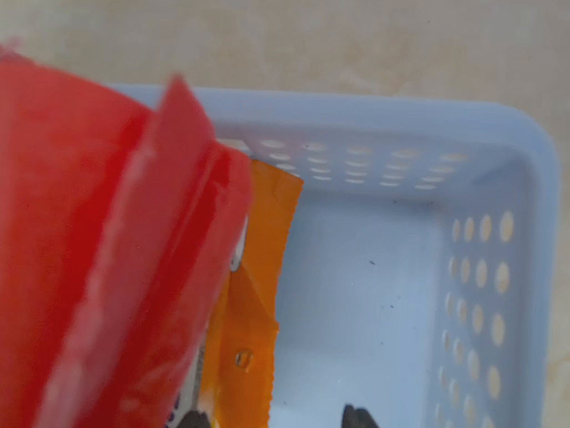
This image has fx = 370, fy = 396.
Range to pixel column 313, row 232? Tell me briefly. -> 19.1cm from the camera.
Are the camera and pixel column 272, row 173 separated by more than 30cm? (yes/no) -> no
Can you tell how far pixel column 121, row 57 is from the camera? Answer in a sentence. -> It's roughly 22.0cm from the lens.
